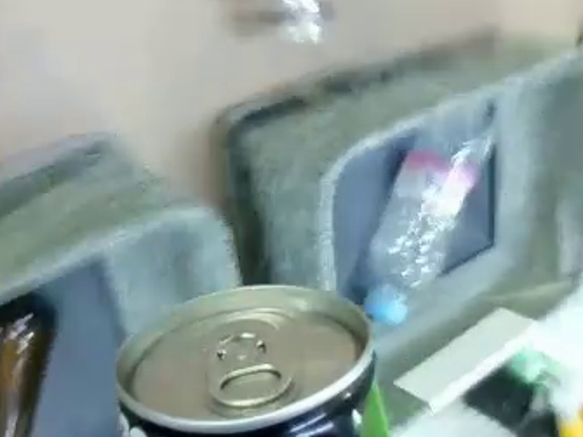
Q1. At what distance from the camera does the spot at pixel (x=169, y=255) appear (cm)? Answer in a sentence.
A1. The estimated depth of the spot at pixel (x=169, y=255) from the camera is 32.1 centimeters.

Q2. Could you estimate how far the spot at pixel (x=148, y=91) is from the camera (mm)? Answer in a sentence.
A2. The camera is separated from the spot at pixel (x=148, y=91) by 350 millimeters.

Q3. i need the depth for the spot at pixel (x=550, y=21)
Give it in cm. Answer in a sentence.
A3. In camera coordinates, the spot at pixel (x=550, y=21) has a depth of 53.8 centimeters.

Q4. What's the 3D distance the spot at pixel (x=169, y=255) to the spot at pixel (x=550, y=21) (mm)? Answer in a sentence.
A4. A straight line from the spot at pixel (x=169, y=255) to the spot at pixel (x=550, y=21) would be 426 millimeters long.

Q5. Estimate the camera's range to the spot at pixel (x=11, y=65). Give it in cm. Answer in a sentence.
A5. From the viewpoint of this photo, the spot at pixel (x=11, y=65) is 30.2 centimeters away.

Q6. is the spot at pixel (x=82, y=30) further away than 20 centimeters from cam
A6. Yes.

